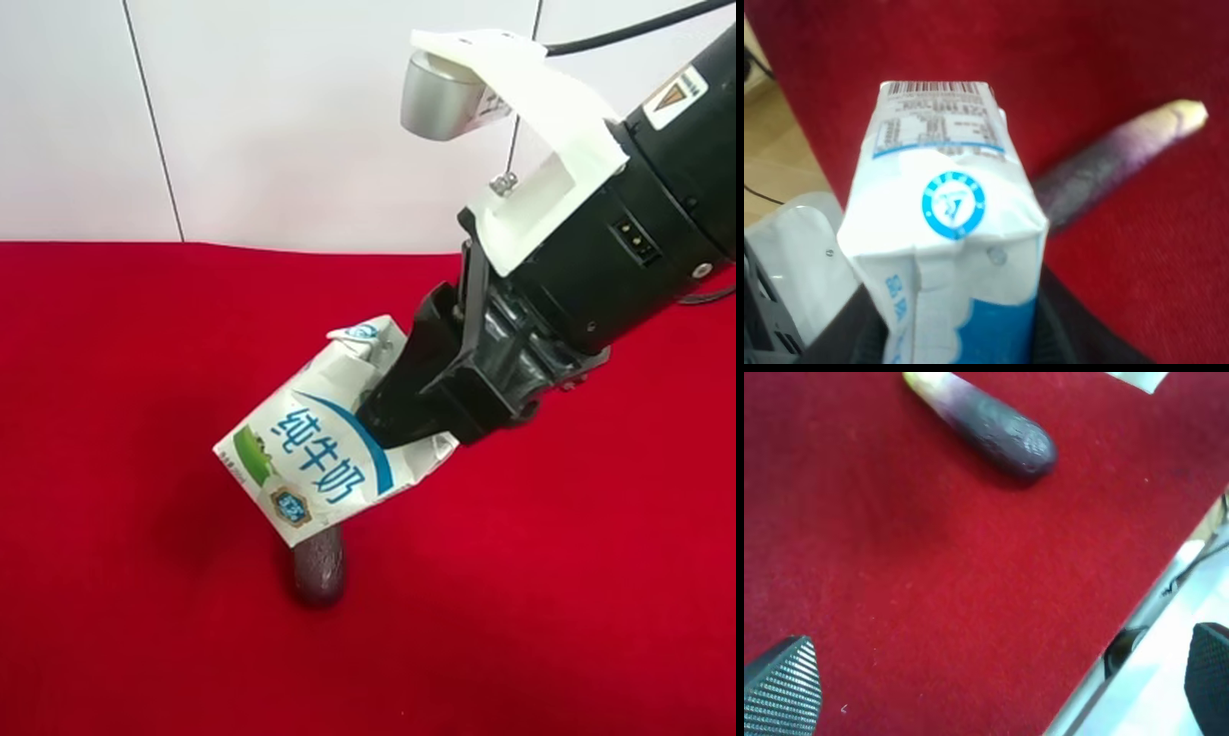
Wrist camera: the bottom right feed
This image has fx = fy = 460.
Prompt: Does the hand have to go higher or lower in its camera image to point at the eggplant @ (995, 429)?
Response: Up.

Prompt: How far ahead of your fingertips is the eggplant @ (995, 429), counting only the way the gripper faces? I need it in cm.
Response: 26.9 centimeters.

